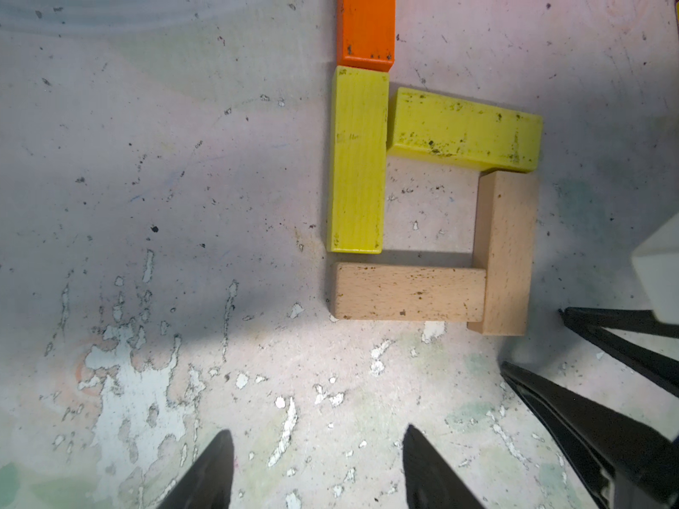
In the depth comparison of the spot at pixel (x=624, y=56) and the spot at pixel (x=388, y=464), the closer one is the spot at pixel (x=388, y=464).
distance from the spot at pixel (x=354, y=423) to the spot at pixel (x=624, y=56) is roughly 279 millimeters
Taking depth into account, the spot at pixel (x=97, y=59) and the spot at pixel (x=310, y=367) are 185 millimeters apart.
